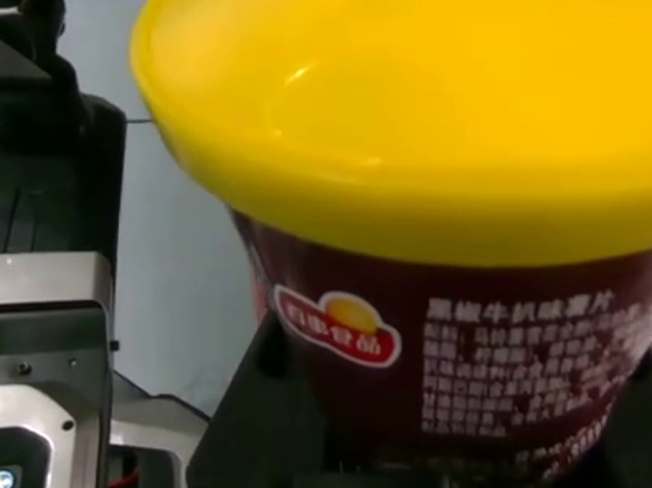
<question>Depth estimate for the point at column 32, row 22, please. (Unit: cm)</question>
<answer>40.0 centimeters</answer>
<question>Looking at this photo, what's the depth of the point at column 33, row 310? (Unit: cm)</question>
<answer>41.2 centimeters</answer>
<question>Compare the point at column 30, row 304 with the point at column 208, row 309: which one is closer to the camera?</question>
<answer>the point at column 30, row 304</answer>
